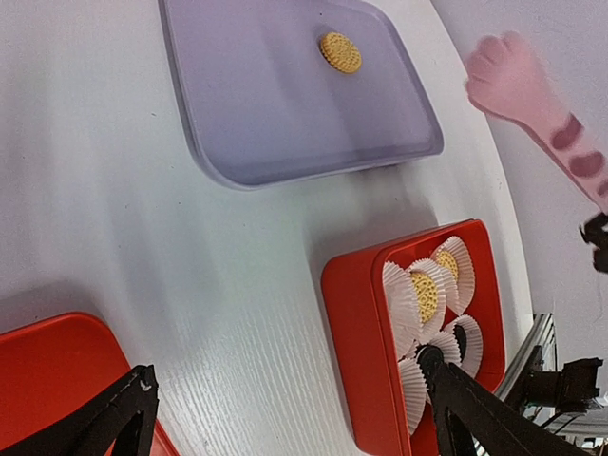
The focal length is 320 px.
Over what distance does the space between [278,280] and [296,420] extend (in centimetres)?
10.6

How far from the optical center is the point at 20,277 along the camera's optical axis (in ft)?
0.431

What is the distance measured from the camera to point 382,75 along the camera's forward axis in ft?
1.111

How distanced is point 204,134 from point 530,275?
65.9 cm

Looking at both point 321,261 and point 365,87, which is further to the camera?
point 365,87

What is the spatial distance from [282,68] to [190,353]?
0.761 ft

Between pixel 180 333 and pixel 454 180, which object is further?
pixel 454 180

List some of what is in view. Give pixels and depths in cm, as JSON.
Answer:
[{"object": "red lid", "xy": [48, 380], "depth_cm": 12.7}, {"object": "red box", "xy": [355, 324], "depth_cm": 21.3}, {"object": "lavender tray", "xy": [265, 104], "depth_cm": 24.0}]

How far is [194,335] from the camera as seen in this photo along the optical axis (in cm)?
18.2

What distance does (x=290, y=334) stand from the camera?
0.217m

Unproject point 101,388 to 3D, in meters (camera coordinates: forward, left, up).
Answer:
(0.142, 0.108, -0.093)

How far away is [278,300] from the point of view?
218mm

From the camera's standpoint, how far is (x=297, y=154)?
9.77 inches

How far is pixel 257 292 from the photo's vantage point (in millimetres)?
210

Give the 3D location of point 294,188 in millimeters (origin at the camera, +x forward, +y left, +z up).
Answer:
(243, 0, 26)

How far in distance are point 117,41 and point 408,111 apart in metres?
0.310

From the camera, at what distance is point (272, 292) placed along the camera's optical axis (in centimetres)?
21.6

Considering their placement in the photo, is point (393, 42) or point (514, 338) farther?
point (514, 338)
